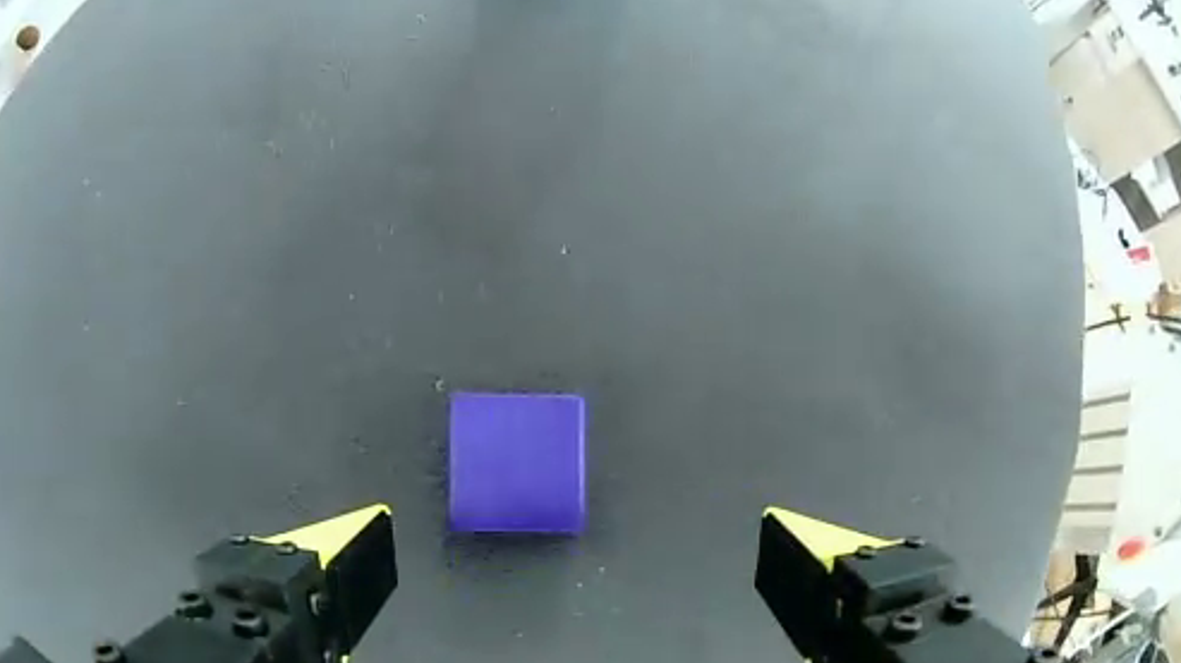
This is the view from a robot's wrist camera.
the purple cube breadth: 1 inch
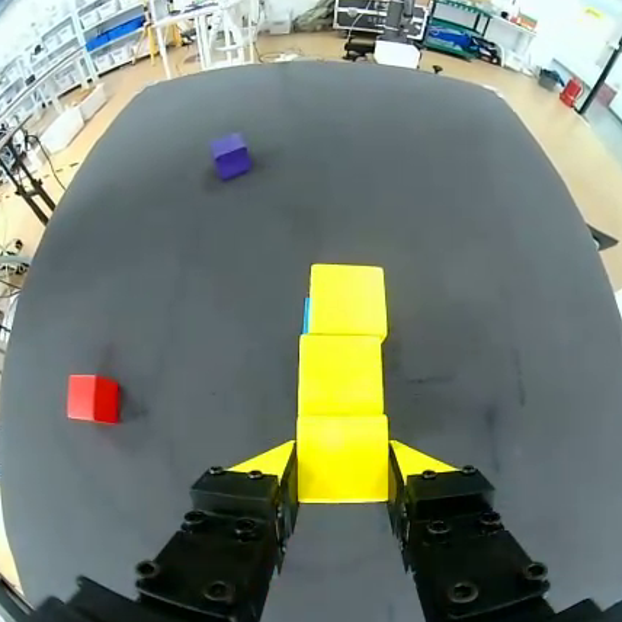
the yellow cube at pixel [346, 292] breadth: 1 inch
